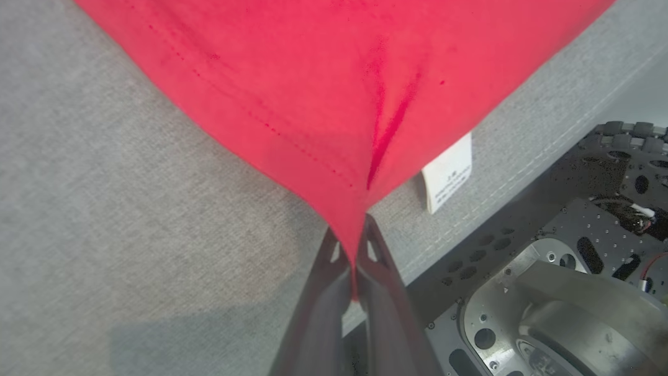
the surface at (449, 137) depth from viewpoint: 5 inches
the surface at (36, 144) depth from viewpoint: 4 inches
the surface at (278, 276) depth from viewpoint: 5 inches
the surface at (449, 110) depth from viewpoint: 5 inches
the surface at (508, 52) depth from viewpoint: 5 inches
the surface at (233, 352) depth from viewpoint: 5 inches
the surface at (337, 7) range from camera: 4 inches
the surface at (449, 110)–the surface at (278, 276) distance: 4 inches
